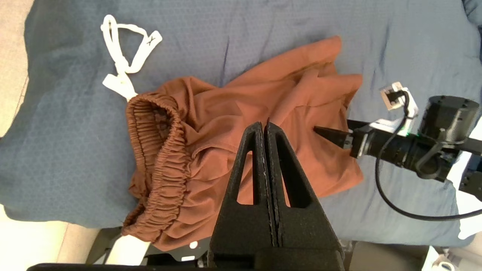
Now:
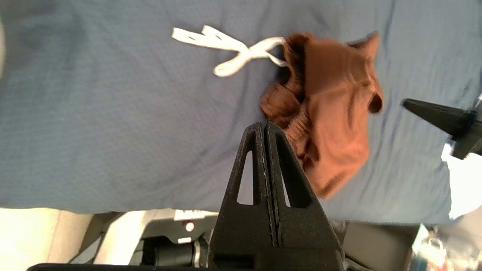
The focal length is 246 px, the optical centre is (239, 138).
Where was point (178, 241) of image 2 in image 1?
[182, 259]
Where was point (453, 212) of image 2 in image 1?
[462, 234]
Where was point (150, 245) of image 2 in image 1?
[153, 263]
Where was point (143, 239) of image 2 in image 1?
[147, 257]
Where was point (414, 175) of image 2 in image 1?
[418, 194]
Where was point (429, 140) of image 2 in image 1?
hidden
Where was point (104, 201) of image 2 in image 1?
[114, 215]
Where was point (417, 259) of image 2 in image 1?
out of view
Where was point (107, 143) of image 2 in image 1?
[120, 160]
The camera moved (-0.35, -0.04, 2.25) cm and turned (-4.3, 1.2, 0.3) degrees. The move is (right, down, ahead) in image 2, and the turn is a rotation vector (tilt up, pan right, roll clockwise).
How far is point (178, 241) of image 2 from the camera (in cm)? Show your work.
In image 1: (182, 259)
Lens distortion: small
Corrected for the turn = (182, 259) rotated by (4.3, -1.2, -0.3) degrees = (179, 238)
Parallax in y = 238 - 241 = -3 px, too small to triangulate
Depth by eye ≈ 75.9 cm
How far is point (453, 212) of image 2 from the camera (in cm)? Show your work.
In image 1: (462, 234)
Lens distortion: small
Corrected for the turn = (462, 234) rotated by (4.3, -1.2, -0.3) degrees = (448, 211)
Parallax in x = 448 - 453 = -5 px, too small to triangulate
Depth by eye ≈ 106.3 cm
